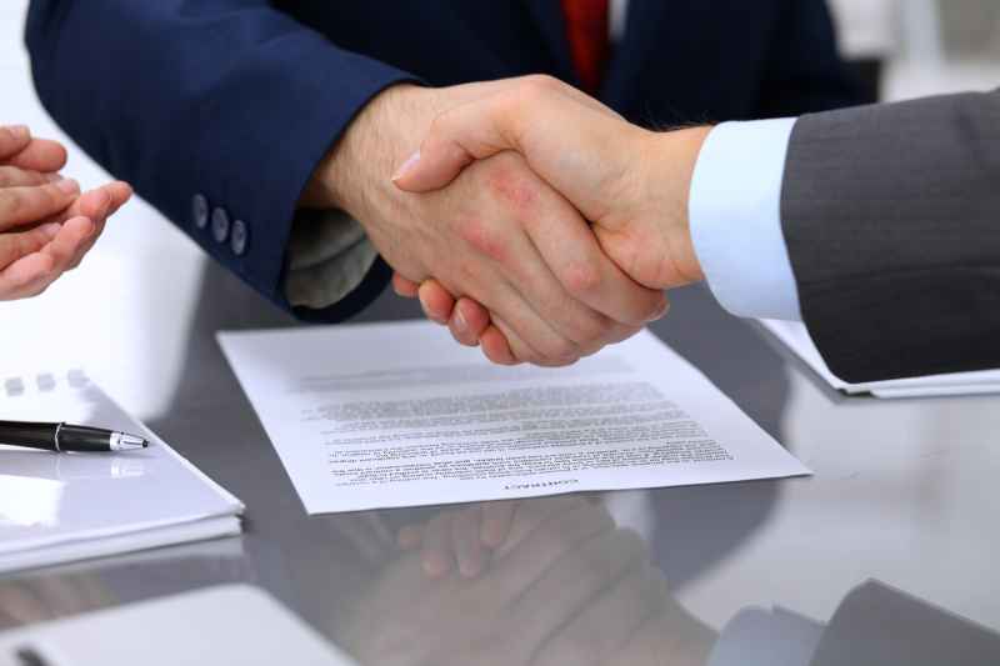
From the viewpoint of this photo, the printed contract document at [484, 417] is 91.3cm away.
The depth of the white dress shirt cuff at [745, 219] is 86.1cm.
